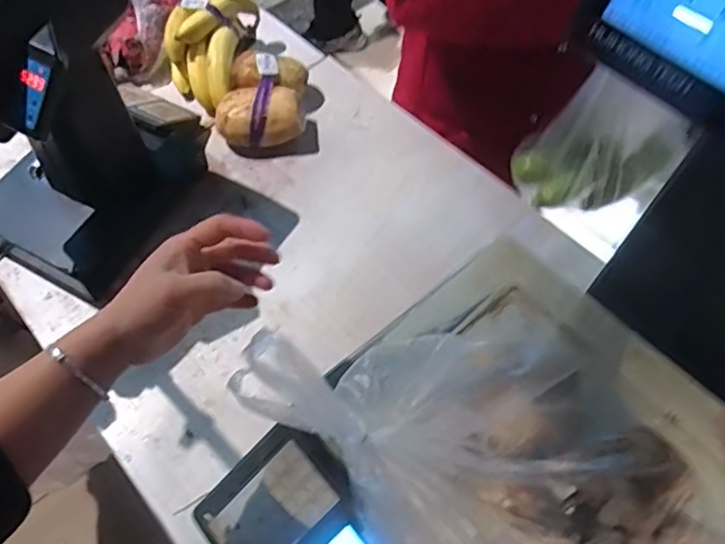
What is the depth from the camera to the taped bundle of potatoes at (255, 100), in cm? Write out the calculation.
Opposite edges: (255, 50), (255, 152)
Real size parallel to the image plane ≈ 15.2 cm
Size in the image = 152 − 50 = 102 px
Focal length ≈ 600 px
Depth = focal length × real size ÷ size in the image = 600 × 15.2 ÷ 102 = 89.4 cm
